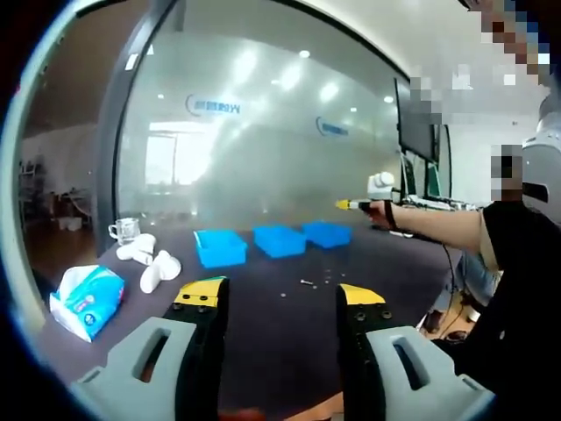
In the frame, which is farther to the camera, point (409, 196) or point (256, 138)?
point (409, 196)

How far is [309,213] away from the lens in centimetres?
94.1

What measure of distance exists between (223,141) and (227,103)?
0.585ft

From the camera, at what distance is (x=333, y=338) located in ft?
0.673

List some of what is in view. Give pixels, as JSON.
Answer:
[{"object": "clear mug", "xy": [120, 230]}, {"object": "frosted glass wall", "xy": [262, 149]}, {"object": "tissue pack", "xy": [82, 301]}]

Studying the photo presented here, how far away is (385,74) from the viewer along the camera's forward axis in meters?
1.179

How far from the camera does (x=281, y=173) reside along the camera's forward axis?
844 millimetres

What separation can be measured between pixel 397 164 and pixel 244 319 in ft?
5.071

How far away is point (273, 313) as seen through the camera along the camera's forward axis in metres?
0.267

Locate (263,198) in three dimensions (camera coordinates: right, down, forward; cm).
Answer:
(-9.8, -2.9, 81.7)

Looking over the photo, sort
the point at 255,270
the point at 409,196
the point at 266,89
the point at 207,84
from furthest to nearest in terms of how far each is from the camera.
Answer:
the point at 409,196 → the point at 266,89 → the point at 207,84 → the point at 255,270

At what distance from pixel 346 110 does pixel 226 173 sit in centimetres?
80.4

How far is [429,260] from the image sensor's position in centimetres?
45.1

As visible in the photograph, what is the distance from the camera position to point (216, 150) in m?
0.697

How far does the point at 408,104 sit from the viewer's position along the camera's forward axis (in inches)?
31.04

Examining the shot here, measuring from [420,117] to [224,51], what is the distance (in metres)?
1.213

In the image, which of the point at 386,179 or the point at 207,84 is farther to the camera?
the point at 207,84

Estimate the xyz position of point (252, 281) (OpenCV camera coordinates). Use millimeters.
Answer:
(-72, 164, 370)
